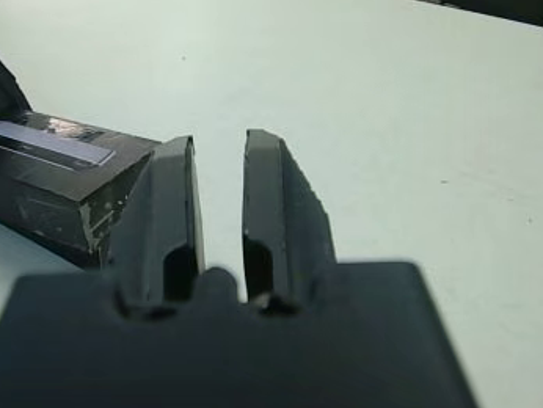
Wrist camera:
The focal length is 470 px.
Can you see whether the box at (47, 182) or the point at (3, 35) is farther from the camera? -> The point at (3, 35).
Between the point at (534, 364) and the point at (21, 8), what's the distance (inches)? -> Approx. 19.7 in.
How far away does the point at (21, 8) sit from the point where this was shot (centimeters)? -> Approx. 43.6 cm.
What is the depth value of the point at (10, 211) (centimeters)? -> Approx. 20.2 cm.
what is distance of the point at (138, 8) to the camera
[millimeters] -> Approx. 475 mm.
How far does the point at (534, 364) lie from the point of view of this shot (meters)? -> Approx. 0.197 m.
